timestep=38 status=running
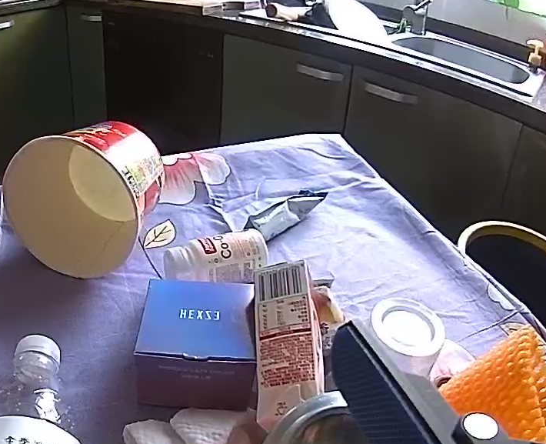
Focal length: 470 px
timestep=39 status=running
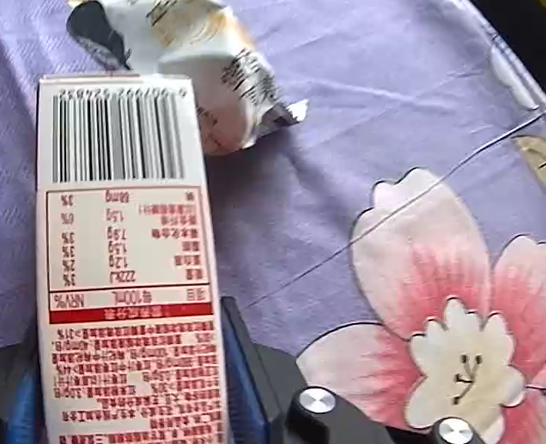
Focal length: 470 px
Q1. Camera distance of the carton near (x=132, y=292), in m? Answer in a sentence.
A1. That's 0.09 meters.

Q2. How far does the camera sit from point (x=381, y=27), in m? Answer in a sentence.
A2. The camera is 0.21 meters from point (x=381, y=27).

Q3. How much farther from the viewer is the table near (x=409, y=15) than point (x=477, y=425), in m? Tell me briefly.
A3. Around 0.06 meters, I think.

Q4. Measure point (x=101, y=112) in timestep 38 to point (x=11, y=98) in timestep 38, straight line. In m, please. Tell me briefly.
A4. Somewhere around 0.38 meters.

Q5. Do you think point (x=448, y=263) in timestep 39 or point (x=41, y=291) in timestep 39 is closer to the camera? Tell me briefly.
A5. Closer: point (x=41, y=291) in timestep 39

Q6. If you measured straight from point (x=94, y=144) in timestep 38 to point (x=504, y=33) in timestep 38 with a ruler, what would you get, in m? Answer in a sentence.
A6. They're about 1.34 meters apart.

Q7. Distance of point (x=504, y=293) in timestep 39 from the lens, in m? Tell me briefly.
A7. Roughly 0.19 meters.

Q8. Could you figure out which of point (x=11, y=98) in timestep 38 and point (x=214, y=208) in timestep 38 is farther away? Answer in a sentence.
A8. Point (x=11, y=98) in timestep 38 is more distant.

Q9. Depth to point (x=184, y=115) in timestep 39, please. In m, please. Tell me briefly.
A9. 0.10 meters, roughly.

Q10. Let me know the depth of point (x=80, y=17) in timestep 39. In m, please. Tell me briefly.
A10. 0.12 meters or so.

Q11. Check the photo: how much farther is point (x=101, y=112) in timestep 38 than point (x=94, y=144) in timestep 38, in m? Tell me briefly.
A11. 1.40 meters farther.

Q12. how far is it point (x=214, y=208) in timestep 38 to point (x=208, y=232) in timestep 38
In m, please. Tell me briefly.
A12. About 0.04 meters.

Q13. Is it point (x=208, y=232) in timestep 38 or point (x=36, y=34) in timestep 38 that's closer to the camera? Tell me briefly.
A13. Point (x=208, y=232) in timestep 38, by the look of it.

